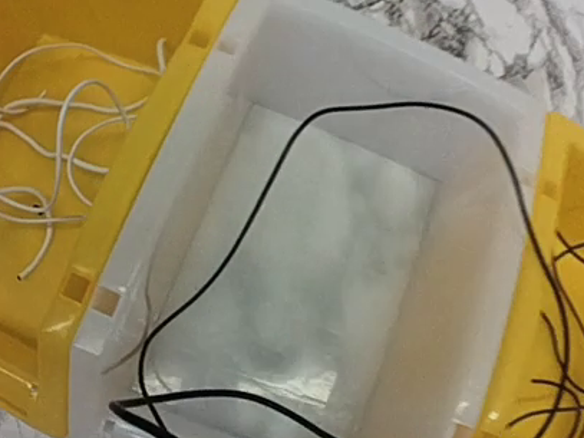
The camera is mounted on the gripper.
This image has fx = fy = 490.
Camera distance of the spot at pixel [306, 407]?
A: 6.9 cm B: 11.8 cm C: 20.1 cm D: 4.1 cm
-> C
Tell me if the spot at pixel [510, 303] is farther away than the spot at pixel [378, 401].
A: No B: Yes
-> A
What distance separates the spot at pixel [464, 336] from the camera?
A: 22.6 cm B: 51.8 cm C: 34.2 cm D: 15.0 cm
-> D
Find the depth of the spot at pixel [462, 392].
A: 13.8 cm B: 24.9 cm
-> A
